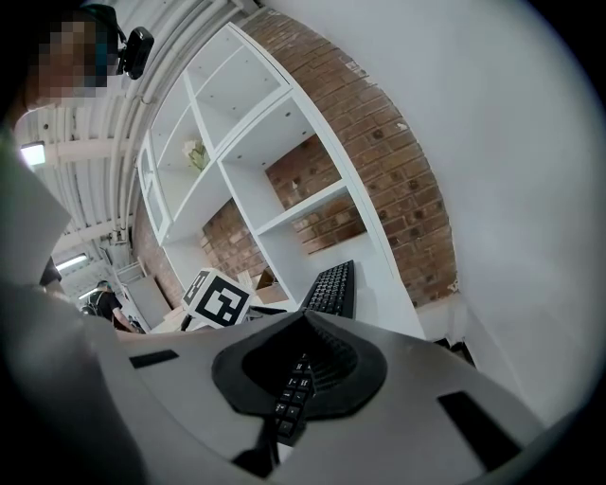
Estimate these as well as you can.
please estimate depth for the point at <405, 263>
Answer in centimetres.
56.0 cm.
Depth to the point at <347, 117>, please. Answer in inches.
The depth is 18.3 in.
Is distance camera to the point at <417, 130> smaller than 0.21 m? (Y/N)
N
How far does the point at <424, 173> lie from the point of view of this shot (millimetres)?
I'd estimate 435 mm.
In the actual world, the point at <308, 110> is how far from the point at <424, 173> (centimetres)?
About 50.4 cm, straight-line.
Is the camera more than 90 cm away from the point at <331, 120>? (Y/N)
N
